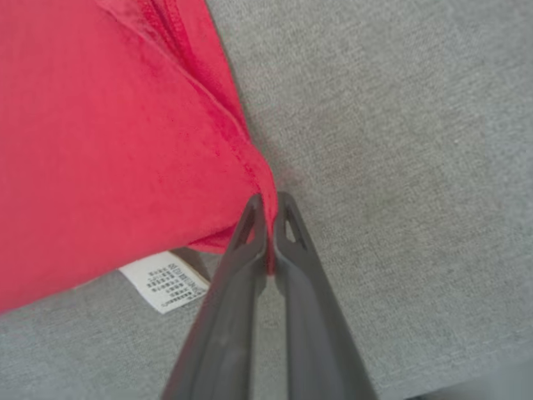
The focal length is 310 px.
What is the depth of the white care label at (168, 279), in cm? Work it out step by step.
True size ≈ 2.9 cm
Endpoints: (138, 292), (202, 265)
Size in pixels = √((202 - 138)² + (292 - 265)²) = 69 px
Depth = focal length × true size / size in pixels = 310 × 2.9 / 69 = 13.0 cm
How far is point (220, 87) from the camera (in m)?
0.13
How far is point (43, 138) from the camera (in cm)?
14.2
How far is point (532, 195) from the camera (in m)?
0.11
